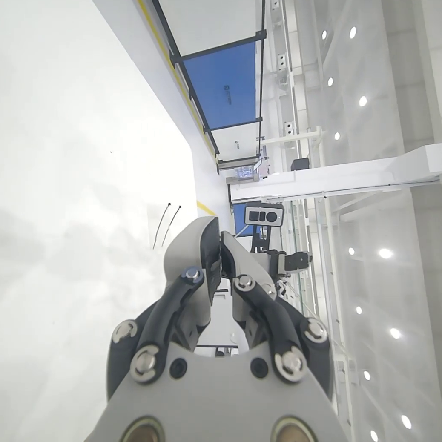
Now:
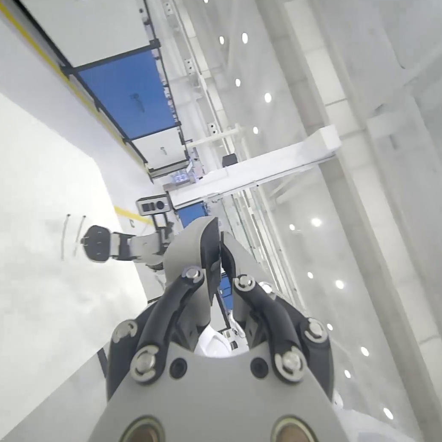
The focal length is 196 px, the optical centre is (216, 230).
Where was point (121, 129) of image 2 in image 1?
[204, 119]
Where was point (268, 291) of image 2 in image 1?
on the gripper
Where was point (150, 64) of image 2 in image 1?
[249, 57]
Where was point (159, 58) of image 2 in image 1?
[260, 50]
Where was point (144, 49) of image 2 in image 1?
[249, 40]
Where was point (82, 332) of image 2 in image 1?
hidden
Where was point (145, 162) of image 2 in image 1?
[217, 153]
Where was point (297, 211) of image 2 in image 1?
[363, 234]
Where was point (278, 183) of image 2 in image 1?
[349, 199]
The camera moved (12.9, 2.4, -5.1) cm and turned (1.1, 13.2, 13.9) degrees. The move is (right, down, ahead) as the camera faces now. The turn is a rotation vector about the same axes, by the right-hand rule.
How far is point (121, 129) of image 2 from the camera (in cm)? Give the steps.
Match in image 1: (204, 119)
Lens distortion: small
With the camera's turn undone = (204, 119) rotated by (-1.1, -13.2, -13.9) degrees = (130, 130)
Parallax in x = 130 - 121 = 9 px, too small to triangulate
Depth ≈ 252.6 cm
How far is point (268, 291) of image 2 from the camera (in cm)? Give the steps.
Match in image 1: it moves with the camera, so can't triangulate
Depth ≈ 8.3 cm
